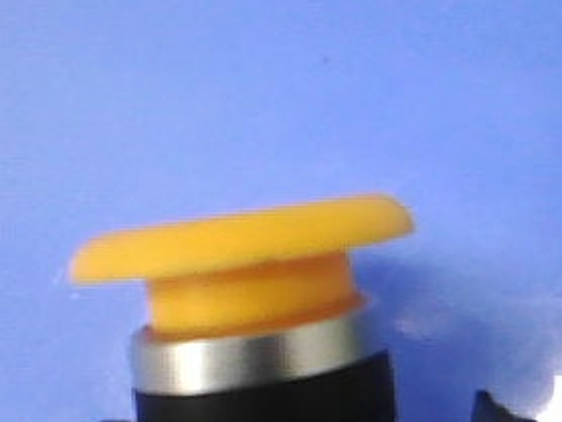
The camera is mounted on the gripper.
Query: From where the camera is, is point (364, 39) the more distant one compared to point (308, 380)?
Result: yes
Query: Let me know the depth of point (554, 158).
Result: 6.8 inches
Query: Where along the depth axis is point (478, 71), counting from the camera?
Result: 7.0 inches
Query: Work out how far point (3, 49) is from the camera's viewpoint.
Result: 7.7 inches
